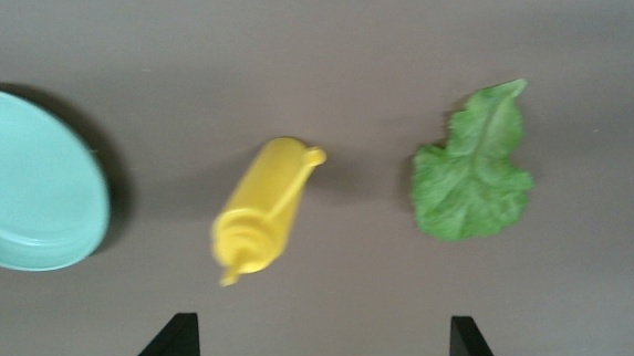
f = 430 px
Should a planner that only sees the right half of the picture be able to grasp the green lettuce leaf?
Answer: yes
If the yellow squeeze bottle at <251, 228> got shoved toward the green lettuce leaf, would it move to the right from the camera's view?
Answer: yes
